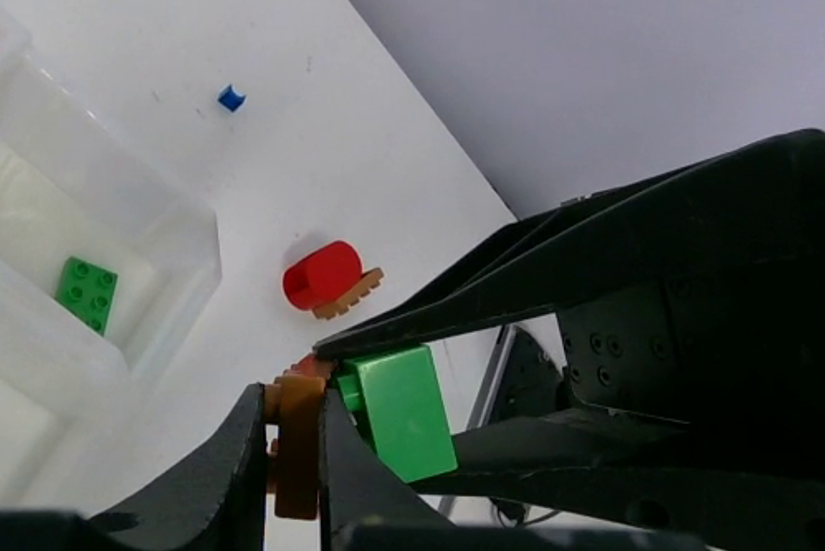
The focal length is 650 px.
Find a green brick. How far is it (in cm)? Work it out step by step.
Location: (86, 285)
Edges: (59, 286), (111, 304)
Size in the image = √((111 - 59)² + (304 - 286)²) = 55 px
Real size ≈ 3.2 cm
Depth = focal length · real size / size in the image = 650 · 3.2 / 55 = 37.8 cm
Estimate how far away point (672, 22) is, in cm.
61.0
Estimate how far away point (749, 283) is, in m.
0.132
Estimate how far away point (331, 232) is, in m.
0.567
